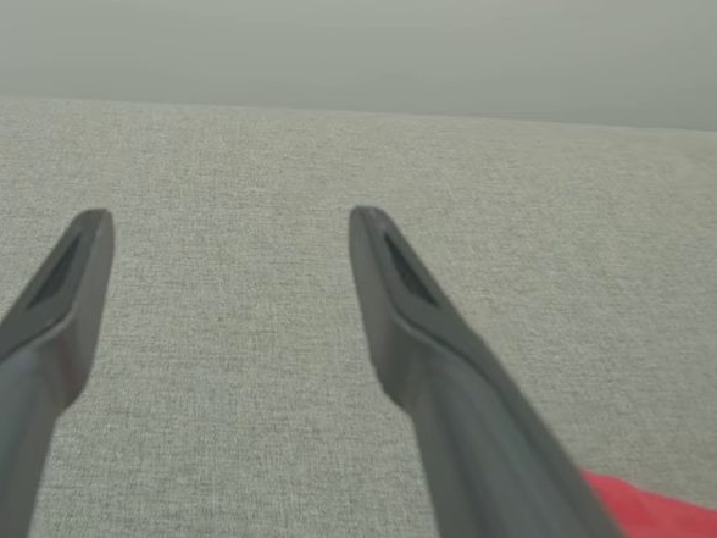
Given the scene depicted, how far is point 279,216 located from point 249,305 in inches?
2.72

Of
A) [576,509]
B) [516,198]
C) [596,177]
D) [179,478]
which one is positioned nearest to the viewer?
[576,509]

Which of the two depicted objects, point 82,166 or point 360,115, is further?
point 360,115

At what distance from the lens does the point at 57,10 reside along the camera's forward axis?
1.848ft

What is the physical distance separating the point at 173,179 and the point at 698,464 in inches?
10.66

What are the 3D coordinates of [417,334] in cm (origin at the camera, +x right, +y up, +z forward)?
(0.7, -0.8, 8.4)

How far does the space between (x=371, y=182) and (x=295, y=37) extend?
0.322m

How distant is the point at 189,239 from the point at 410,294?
229 millimetres

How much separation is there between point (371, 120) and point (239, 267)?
207 mm

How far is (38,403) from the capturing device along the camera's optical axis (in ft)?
0.222

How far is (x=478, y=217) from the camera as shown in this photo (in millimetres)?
359

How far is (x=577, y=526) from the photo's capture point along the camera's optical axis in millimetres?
65

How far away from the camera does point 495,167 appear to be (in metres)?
0.411

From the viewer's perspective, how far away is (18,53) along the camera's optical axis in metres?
0.593

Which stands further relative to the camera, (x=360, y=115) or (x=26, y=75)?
(x=26, y=75)

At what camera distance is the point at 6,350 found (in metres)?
0.067

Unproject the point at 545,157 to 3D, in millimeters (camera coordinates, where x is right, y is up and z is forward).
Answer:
(123, 77, 437)

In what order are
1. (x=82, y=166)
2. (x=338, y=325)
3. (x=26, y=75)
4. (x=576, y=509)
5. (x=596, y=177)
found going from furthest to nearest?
(x=26, y=75) > (x=596, y=177) > (x=82, y=166) > (x=338, y=325) > (x=576, y=509)

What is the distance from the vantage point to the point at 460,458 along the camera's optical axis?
7.4 cm

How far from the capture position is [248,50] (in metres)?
0.620

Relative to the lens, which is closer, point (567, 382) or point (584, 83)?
point (567, 382)

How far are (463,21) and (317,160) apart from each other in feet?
1.098

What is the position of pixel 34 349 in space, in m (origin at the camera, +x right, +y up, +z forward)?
(-0.040, -0.011, 0.069)
